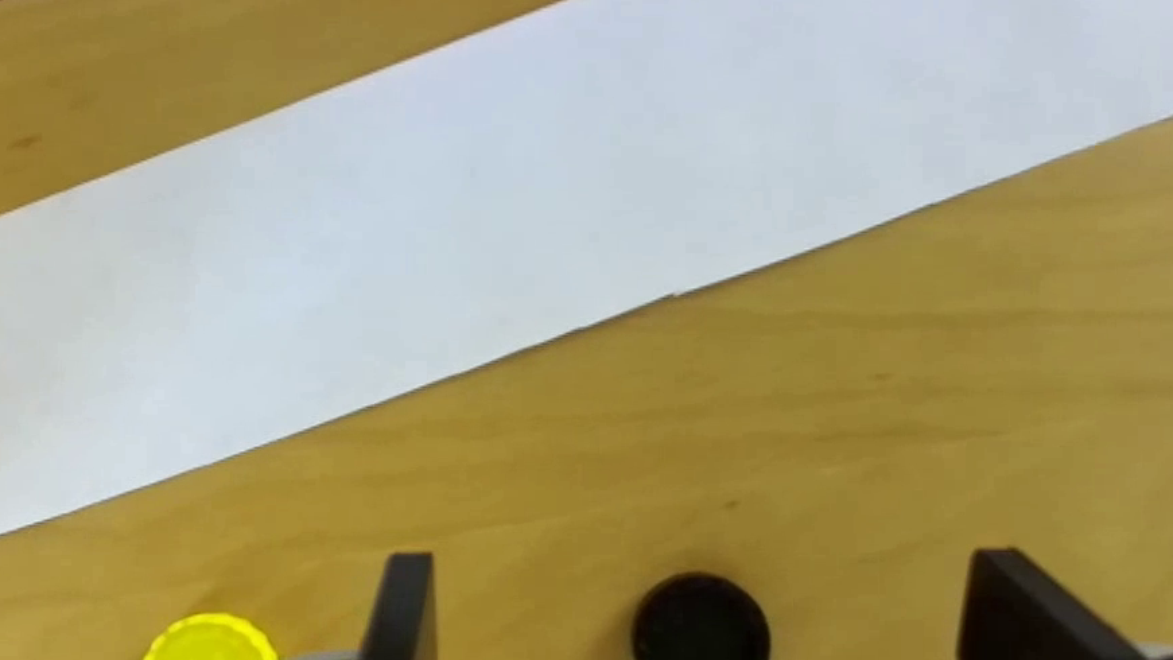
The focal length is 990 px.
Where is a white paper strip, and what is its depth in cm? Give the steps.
Pixel: (407, 243)
Edges: (421, 56), (525, 348)
Size in the image = sqrt((525 - 421)**2 + (348 - 56)**2) = 310 px
Real size ~ 7.4 cm
Distance = focal length * real size / size in the image = 990 * 7.4 / 310 = 23.6 cm
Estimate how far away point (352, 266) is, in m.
0.236
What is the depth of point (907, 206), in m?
0.230
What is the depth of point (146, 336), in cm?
23.8
